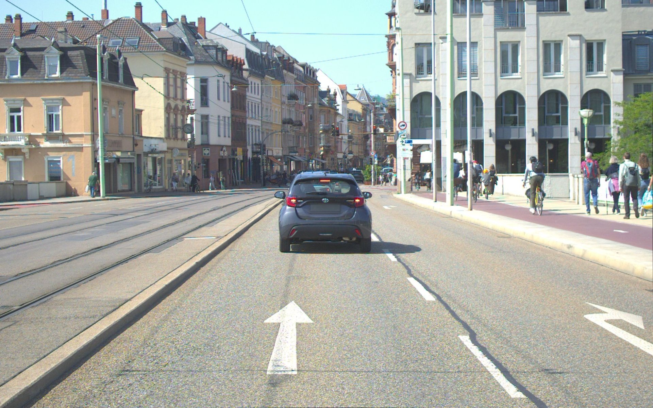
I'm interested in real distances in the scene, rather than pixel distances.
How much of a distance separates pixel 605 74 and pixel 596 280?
63907 millimetres

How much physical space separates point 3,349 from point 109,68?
228 ft

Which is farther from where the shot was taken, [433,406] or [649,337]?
[649,337]

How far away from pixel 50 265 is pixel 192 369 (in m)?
10.0

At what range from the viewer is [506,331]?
443 inches

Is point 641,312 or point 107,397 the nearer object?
point 107,397

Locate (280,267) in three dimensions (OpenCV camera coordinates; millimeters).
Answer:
(-685, 1054, 18336)

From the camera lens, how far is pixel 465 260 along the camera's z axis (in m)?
20.0

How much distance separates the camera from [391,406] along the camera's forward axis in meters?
7.58

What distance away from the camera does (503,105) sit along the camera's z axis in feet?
257

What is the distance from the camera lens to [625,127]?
77.9 meters

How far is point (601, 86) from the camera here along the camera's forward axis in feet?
256

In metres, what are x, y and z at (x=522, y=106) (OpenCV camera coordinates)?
(13.37, -6.30, 78.79)

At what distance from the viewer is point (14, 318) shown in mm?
11460

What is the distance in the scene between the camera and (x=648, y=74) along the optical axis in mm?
78319

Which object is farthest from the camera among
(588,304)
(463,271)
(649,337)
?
(463,271)

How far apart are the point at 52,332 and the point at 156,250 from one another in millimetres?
11121

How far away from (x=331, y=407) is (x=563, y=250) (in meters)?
15.6

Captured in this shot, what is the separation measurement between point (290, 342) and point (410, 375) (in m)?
1.92

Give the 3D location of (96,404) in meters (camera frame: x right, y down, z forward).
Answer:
(-1.50, 1.33, 7.65)

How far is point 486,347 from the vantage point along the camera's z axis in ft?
33.2

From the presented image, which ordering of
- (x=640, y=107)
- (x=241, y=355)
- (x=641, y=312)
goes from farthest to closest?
(x=640, y=107), (x=641, y=312), (x=241, y=355)

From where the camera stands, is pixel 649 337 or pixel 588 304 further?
pixel 588 304
